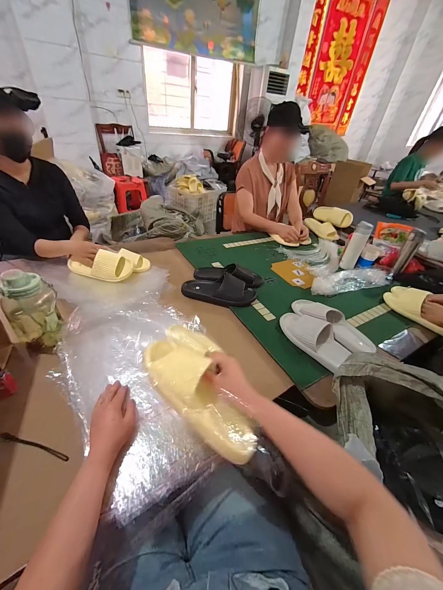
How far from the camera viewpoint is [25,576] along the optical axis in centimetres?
30.6

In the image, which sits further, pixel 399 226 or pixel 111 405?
pixel 399 226

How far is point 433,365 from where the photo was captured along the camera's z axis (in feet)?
2.642

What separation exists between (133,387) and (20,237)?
909 mm

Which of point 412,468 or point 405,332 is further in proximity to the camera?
point 405,332

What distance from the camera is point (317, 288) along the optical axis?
95.4 centimetres

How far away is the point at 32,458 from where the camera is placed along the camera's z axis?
0.442m

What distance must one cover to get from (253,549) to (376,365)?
0.410 m

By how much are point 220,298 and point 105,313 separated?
373 mm

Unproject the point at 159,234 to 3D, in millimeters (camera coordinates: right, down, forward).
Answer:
(-333, -327, 1256)

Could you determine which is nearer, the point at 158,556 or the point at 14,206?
the point at 158,556

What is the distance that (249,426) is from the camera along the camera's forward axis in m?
0.403

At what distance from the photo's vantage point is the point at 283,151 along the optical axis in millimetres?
1350

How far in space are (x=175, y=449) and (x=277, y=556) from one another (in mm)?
264

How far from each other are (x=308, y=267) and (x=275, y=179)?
2.178 ft

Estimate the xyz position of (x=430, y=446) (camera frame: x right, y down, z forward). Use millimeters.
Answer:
(450, 324, 518)

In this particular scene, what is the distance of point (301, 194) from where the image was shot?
2.162 m

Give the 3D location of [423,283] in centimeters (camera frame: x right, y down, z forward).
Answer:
(89.5, -5.3, 105.0)

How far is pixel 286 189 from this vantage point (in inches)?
59.16

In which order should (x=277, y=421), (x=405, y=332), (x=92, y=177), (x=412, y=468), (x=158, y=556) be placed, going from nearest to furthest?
(x=277, y=421), (x=158, y=556), (x=412, y=468), (x=405, y=332), (x=92, y=177)

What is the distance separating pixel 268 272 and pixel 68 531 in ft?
3.146

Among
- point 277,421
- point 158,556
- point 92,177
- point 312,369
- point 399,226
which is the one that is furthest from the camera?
point 92,177

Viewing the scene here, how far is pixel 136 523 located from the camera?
39.1 cm
